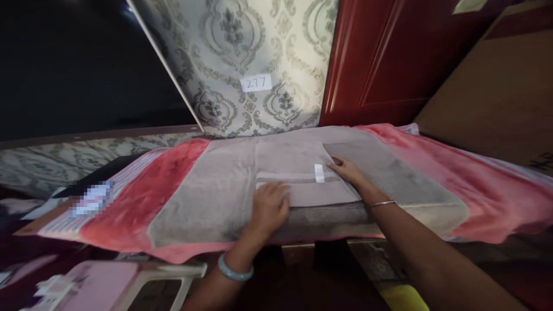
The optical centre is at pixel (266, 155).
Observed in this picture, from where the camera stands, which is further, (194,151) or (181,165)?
(194,151)

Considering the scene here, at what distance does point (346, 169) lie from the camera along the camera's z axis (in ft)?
1.349

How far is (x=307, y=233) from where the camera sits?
1.292ft

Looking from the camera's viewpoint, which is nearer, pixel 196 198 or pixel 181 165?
pixel 196 198

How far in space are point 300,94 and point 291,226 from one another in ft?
2.208

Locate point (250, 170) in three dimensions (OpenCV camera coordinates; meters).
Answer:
(-0.060, 0.073, 0.513)

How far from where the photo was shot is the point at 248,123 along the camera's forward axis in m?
0.739

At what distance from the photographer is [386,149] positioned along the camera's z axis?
0.539 m

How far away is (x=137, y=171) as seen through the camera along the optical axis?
614 mm

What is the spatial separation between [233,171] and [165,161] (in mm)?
337

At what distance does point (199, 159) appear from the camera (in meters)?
0.616

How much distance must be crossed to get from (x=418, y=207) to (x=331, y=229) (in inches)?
8.77

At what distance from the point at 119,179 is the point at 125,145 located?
371 millimetres

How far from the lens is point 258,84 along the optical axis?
598 millimetres

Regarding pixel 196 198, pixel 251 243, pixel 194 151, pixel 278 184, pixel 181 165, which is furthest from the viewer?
pixel 194 151

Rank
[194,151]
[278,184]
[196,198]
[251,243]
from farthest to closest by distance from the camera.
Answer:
[194,151]
[196,198]
[278,184]
[251,243]

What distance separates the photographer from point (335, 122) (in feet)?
2.441

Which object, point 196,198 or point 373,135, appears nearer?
point 196,198

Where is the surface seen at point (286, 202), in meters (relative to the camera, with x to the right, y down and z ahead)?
(0.044, 0.133, 0.301)

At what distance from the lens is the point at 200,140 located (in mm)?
711

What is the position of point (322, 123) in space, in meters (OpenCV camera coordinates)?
(0.298, -0.227, 0.742)

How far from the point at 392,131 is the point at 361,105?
0.213 meters

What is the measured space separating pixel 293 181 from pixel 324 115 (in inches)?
20.29
